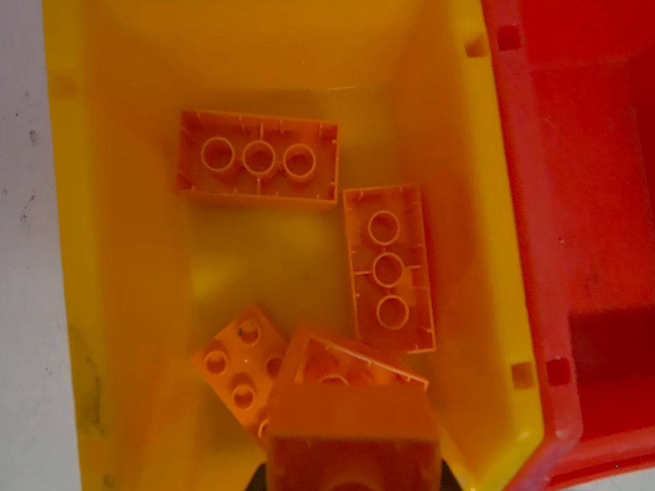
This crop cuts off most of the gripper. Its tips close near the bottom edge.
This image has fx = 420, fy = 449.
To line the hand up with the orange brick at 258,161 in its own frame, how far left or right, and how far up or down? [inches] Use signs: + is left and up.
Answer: (1.4, 1.6)
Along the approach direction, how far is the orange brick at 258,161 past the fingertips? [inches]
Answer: 4.3
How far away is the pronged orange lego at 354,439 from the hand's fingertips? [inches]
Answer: 1.4
